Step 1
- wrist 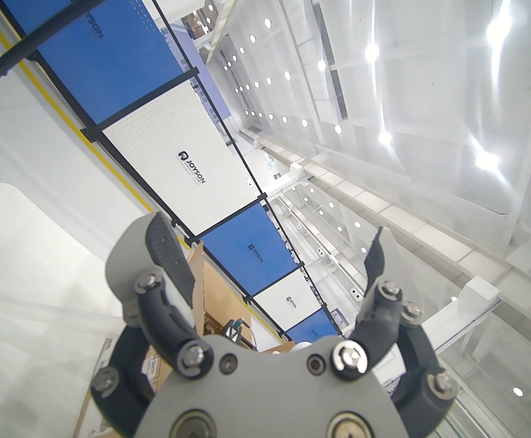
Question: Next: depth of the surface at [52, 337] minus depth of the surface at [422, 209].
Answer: -8.41 m

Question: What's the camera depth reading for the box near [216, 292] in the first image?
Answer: 0.53 m

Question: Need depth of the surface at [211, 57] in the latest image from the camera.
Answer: 13.94 m

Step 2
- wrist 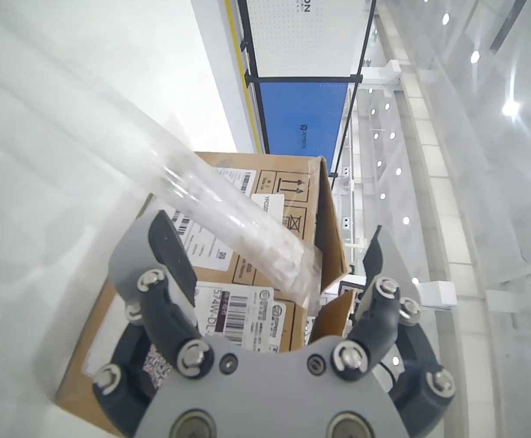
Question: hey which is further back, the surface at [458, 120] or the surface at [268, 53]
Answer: The surface at [458, 120]

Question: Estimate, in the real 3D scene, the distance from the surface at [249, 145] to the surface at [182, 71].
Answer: 2.46 m

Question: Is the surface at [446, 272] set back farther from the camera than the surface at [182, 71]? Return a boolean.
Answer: True

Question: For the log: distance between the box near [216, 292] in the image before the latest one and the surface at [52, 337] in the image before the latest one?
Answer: 0.30 m

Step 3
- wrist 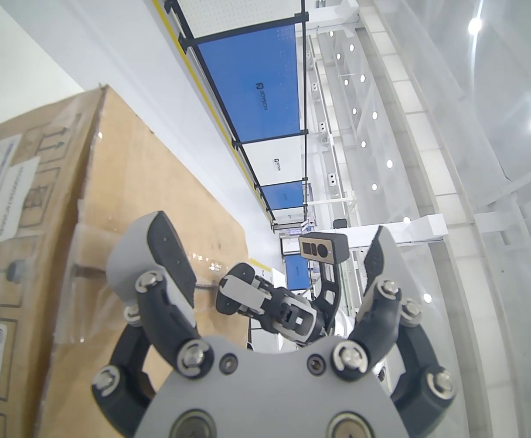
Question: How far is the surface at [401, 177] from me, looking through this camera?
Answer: 8.24 m

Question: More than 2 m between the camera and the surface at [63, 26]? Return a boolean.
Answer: False

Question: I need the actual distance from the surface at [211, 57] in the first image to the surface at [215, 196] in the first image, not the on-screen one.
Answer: 16.01 m

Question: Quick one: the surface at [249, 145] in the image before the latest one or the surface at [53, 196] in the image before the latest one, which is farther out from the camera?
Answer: The surface at [249, 145] in the image before the latest one

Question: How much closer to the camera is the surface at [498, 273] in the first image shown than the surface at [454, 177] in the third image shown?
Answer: 1.23 m

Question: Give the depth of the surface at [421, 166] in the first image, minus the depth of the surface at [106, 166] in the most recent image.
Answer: 8.00 m

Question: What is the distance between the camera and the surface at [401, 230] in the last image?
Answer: 7.53 m

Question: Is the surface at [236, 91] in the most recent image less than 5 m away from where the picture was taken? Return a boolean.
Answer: True

